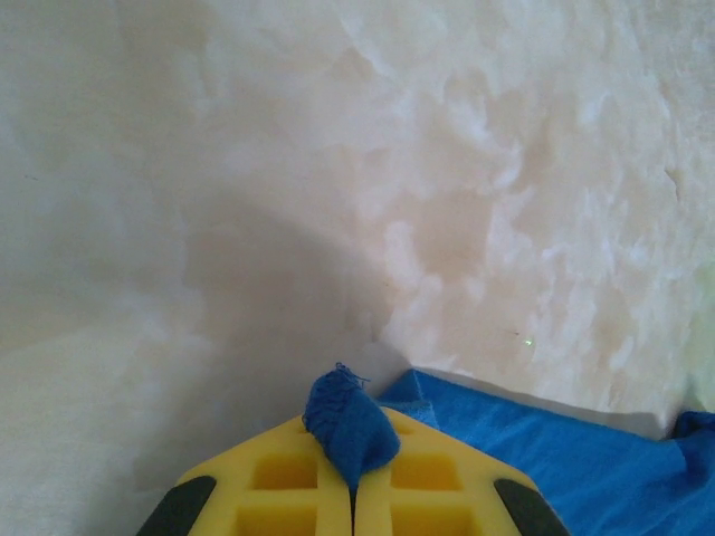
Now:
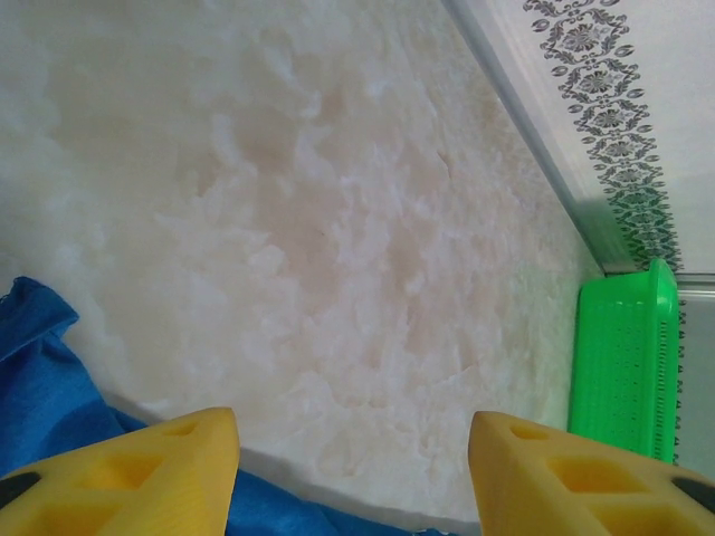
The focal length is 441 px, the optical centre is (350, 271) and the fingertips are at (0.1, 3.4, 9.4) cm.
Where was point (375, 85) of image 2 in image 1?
[593, 103]
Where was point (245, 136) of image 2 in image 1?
[427, 242]
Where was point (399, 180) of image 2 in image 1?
[613, 227]
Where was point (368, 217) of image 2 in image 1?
[572, 290]
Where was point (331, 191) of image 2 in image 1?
[529, 275]
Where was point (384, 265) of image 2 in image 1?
[587, 344]
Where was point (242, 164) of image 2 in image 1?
[424, 280]
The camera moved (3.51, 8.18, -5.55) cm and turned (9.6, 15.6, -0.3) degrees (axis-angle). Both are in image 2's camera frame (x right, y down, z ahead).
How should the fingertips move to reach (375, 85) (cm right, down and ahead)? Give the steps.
Same point in image 1: (593, 103)
Lens distortion: small
With the camera's turn undone = (593, 103) rotated by (-9.6, -15.6, 0.3) degrees = (447, 196)
Disparity in y = 196 - 85 = 111 px
Pixels from centre = 196 - 271 = -75 px
Depth = (focal length × move down - pixels from centre × move ahead) / disparity = (441 × 8.18 - (-75) × (-5.55)) / 111 = (3607.38 - 416.25) / 111 = 3191.13 / 111 = 28.7 cm
Right of the camera = (x - centre x) × depth / focal length = (375 - 350) × 28.7 / 441 = 1.6 cm
Down from the camera = (y - centre y) × depth / focal length = (85 - 271) × 28.7 / 441 = -12.1 cm
From the fingertips = (right, down, depth) - fingertips = (1.6, -12.1, 28.7) - (0.1, 3.4, 9.4) = (1.5, -15.5, 19.3) cm
Between the fingers? no
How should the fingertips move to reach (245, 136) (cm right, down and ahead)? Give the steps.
Same point in image 1: (427, 242)
Lens distortion: small
With the camera's turn undone = (427, 242) rotated by (-9.6, -15.6, 0.3) degrees = (306, 317)
Disparity in y = 317 - 136 = 181 px
Pixels from centre = 317 - 271 = 46 px
Depth = (focal length × move down - pixels from centre × move ahead) / disparity = (441 × 8.18 - 46 × (-5.55)) / 181 = (3607.38 - (-255.3)) / 181 = 3862.68 / 181 = 21.3 cm
Right of the camera = (x - centre x) × depth / focal length = (245 - 350) × 21.3 / 441 = -5.1 cm
Down from the camera = (y - centre y) × depth / focal length = (136 - 271) × 21.3 / 441 = -6.5 cm
From the fingertips = (right, down, depth) - fingertips = (-5.1, -6.5, 21.3) - (0.1, 3.4, 9.4) = (-5.2, -9.9, 11.9) cm
Between the fingers? no
